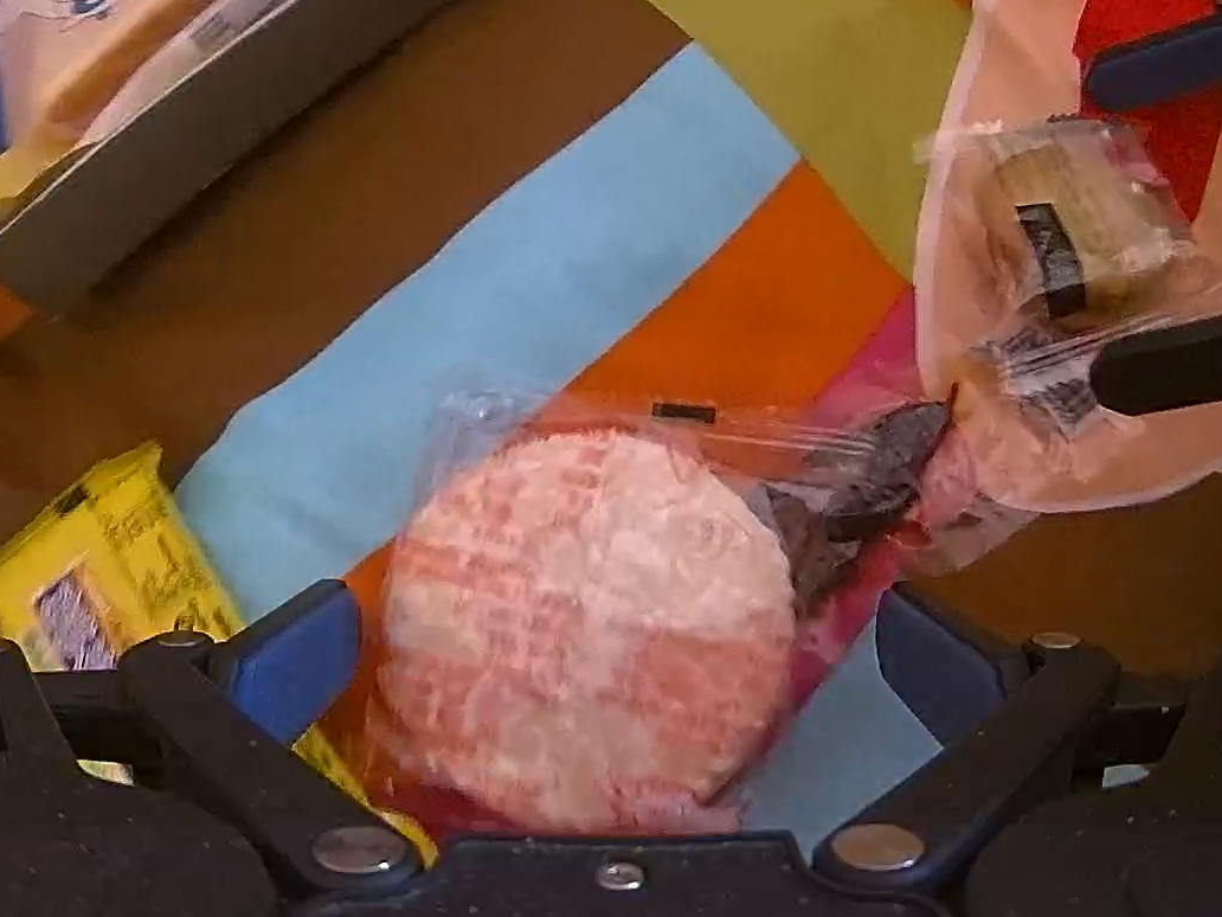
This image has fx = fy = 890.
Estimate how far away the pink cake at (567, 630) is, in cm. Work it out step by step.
True size ≈ 7.1 cm
Endpoints: (382, 623), (795, 639)
Size in the image = sqrt((795 - 382)^2 + (639 - 623)^2) = 413 px
Depth = focal length * true size / size in the image = 890 * 7.1 / 413 = 15.3 cm
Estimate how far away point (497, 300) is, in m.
0.187
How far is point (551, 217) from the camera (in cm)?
19.4
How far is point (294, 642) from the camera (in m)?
0.114
